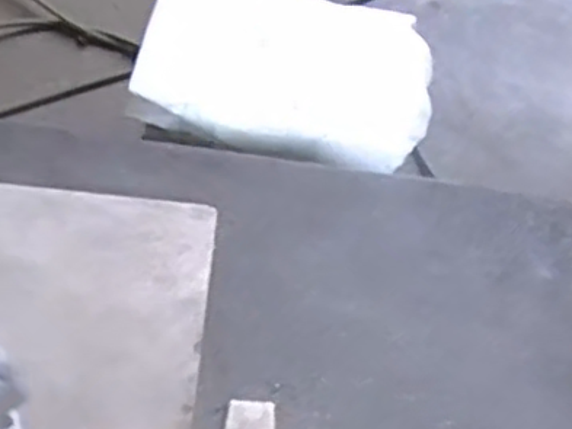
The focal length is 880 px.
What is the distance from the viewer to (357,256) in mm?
908

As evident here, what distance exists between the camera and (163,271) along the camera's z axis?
0.882m

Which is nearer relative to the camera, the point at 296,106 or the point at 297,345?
the point at 297,345

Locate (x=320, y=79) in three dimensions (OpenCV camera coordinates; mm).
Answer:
(43, -168, 1090)

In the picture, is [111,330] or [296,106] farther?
[296,106]

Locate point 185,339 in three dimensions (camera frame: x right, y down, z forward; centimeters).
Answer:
(-9.8, 12.2, 85.4)

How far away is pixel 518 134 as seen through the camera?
1.448 meters

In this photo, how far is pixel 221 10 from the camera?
44.22 inches

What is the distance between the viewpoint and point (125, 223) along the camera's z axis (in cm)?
89.3

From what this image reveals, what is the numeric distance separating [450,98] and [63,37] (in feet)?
2.160

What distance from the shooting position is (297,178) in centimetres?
94.0

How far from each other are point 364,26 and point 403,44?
0.057 m

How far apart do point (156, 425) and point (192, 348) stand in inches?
3.19

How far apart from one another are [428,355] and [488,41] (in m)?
0.804

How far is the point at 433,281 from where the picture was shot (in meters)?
0.905

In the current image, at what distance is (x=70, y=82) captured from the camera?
1437 mm

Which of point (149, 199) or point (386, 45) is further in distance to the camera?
point (386, 45)

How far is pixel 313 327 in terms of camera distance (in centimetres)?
86.7

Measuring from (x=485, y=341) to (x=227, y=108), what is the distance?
0.416 m

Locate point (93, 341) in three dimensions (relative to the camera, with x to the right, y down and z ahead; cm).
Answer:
(-18.6, 12.2, 84.5)

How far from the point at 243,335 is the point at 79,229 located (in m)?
0.199
